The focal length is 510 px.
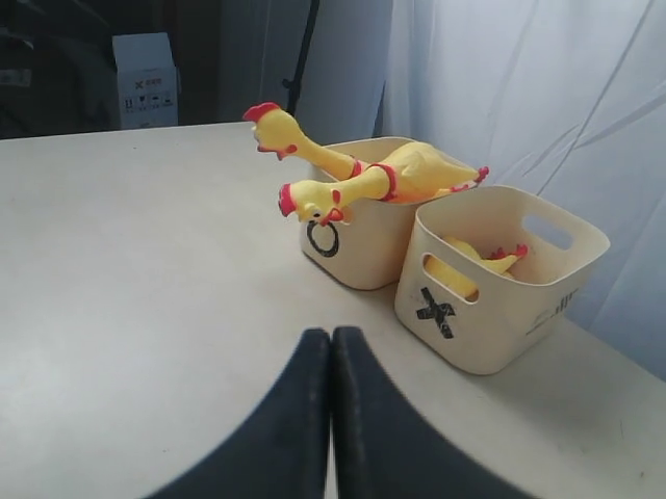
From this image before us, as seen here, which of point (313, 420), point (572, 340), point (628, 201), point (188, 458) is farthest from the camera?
point (628, 201)

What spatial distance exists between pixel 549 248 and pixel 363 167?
29.5 centimetres

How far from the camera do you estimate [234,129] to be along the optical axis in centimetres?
111.7

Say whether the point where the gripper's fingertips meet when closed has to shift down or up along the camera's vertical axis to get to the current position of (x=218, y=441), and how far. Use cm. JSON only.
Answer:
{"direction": "down", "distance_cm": 15.8}

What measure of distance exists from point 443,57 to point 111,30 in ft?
4.406

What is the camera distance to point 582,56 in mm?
778

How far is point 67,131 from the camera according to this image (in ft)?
6.178

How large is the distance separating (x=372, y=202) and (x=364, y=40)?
845 mm

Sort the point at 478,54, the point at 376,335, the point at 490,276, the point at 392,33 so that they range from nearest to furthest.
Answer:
the point at 490,276
the point at 376,335
the point at 478,54
the point at 392,33

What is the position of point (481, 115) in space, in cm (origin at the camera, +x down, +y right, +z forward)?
(-20.6, 27.6, 94.9)

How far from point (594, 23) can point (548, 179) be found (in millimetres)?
243

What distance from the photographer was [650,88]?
0.712m

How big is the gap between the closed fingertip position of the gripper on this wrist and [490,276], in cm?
43.4

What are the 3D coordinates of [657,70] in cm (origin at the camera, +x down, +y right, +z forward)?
(-21.3, 44.2, 70.1)

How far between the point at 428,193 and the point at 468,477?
0.620 metres

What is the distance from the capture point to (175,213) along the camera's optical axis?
2.554 feet

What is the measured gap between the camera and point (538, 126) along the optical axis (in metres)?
0.858

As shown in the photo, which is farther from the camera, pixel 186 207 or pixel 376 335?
pixel 186 207

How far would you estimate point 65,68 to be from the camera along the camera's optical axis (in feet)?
5.875

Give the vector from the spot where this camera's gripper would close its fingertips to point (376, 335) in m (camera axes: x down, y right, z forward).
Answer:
(0.098, 0.053, 0.504)

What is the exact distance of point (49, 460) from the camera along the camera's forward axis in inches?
16.58

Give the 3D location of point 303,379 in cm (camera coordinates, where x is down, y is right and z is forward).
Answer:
(2.7, -0.5, 9.1)

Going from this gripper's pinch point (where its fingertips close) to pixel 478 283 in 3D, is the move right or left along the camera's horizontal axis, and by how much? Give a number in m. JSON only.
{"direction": "right", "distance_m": 0.151}

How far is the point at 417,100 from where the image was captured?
109.0 centimetres

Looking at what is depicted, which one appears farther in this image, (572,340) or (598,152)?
(598,152)

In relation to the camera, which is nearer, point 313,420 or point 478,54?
point 313,420

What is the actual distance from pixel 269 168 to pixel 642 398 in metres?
0.685
